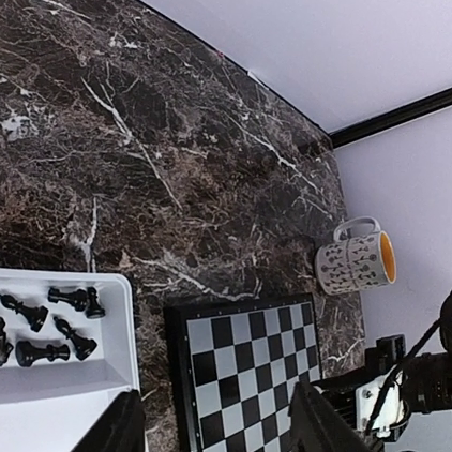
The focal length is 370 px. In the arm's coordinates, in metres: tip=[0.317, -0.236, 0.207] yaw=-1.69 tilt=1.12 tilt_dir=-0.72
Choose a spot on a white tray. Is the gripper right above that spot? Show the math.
White tray: at (29, 416)
Going straight down, the gripper lands at: (4, 370)
Gap right in the picture ≈ 0.021 m
Gap up in the picture ≈ -0.032 m
Picture right, in the arm's axes = (cos(yaw), sin(yaw)) = (cos(-1.69), sin(-1.69)) = (-0.119, -0.993)
Picture up, in the arm's axes = (-sin(yaw), cos(yaw)) = (0.993, -0.119)
Move = gap right × picture right + gap up × picture up = 0.021 × (-0.119, -0.993) + (-0.032) × (0.993, -0.119) = (-0.034, -0.017) m
Goal = tip + move = (0.317, -0.236) + (-0.034, -0.017) = (0.283, -0.253) m
Length of the move = √((-0.034)² + (-0.017)²) = 0.038 m
Lined up (within 0.02 m)? 0.038 ≥ 0.02, so no
